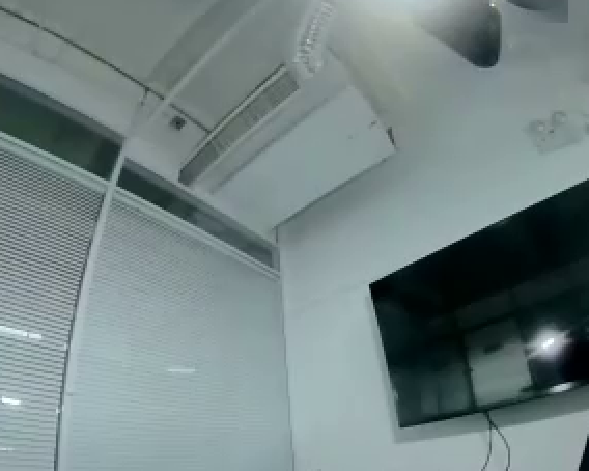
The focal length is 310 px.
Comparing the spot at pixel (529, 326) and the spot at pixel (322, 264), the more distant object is the spot at pixel (322, 264).
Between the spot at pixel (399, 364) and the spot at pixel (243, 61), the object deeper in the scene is the spot at pixel (243, 61).
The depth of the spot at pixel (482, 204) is five feet.
